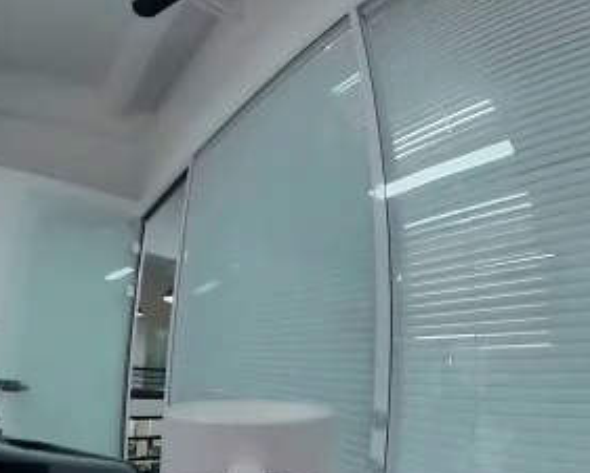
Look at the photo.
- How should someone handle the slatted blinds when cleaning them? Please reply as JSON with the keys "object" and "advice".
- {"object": "slatted blinds", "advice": "Dust gently along the slats and avoid bending them."}
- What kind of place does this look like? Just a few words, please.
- Indoors, probably an office with glass partitions
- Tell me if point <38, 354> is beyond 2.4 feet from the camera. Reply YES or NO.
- YES
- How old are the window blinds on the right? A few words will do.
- Can't tell from the photo.
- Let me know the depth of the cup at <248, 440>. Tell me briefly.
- Roughly 0.3 feet.
